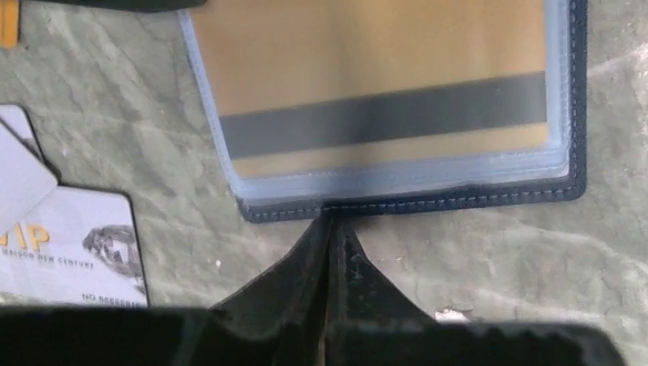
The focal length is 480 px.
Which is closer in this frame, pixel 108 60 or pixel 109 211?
pixel 108 60

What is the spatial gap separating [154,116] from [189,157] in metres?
0.017

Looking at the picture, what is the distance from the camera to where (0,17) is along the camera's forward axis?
0.146 metres

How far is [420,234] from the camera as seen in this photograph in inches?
5.93

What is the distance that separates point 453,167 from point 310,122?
0.134 ft

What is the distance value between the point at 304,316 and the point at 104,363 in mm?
46

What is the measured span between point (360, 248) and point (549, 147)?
5.6 centimetres

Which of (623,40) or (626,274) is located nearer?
(623,40)

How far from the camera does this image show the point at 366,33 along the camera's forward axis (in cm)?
11.6

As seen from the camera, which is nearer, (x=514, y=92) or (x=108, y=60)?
(x=514, y=92)

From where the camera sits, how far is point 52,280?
0.194 m

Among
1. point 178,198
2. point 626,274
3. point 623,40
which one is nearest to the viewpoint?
point 623,40

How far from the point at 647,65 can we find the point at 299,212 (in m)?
0.103

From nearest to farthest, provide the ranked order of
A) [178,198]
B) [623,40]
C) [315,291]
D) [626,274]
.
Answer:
1. [315,291]
2. [623,40]
3. [626,274]
4. [178,198]

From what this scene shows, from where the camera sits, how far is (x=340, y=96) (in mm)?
124

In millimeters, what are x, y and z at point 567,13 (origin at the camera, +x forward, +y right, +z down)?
(107, 57, -40)

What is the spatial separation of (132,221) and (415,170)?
103mm

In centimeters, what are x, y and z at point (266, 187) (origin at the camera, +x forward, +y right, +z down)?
(14.3, -1.7, 0.1)

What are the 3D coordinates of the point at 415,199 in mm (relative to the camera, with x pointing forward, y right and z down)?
(139, 27, 5)

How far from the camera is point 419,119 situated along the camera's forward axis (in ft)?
0.405

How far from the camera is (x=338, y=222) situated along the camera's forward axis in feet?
0.450

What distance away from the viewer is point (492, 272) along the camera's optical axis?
151 millimetres

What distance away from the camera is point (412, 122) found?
0.124 meters
